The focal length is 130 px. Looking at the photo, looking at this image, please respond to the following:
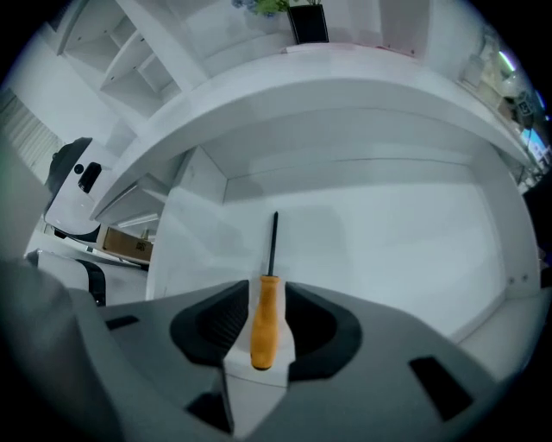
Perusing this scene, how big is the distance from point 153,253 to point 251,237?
11.1cm

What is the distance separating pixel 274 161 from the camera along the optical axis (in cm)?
18.5

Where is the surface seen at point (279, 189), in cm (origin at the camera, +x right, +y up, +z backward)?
(1.3, 4.5, -18.3)

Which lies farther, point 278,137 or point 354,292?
point 278,137

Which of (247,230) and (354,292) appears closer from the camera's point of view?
(354,292)

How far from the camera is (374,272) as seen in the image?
4.40 inches

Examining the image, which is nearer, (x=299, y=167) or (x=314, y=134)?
(x=314, y=134)

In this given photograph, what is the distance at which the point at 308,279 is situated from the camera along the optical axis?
5.12 inches

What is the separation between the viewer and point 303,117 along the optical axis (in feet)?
0.40

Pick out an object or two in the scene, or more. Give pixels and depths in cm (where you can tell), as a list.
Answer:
- open white drawer (389, 232): 12.0 cm
- screwdriver (266, 319)

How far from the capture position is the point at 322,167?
0.18 meters

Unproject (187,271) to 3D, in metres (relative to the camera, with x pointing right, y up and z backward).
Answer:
(-0.091, -0.056, -0.125)

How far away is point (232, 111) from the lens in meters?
0.05

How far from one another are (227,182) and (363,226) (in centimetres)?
21.6

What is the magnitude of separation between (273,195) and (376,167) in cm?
15.9

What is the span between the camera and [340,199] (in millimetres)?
151

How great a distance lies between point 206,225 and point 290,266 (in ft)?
0.39

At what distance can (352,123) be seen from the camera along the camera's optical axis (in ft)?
0.39
